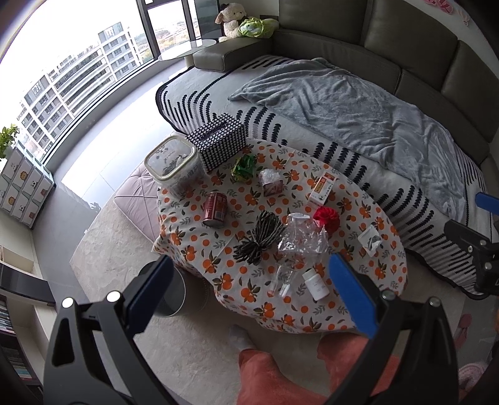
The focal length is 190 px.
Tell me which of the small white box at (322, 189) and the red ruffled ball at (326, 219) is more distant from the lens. the small white box
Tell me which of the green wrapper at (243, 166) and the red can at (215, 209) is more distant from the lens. the green wrapper
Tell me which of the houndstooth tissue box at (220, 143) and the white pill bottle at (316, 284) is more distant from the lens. the houndstooth tissue box
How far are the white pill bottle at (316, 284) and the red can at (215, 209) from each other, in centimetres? about 33.5 cm
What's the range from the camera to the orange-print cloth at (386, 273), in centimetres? about 45.6 cm
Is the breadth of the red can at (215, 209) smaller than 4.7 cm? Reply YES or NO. NO
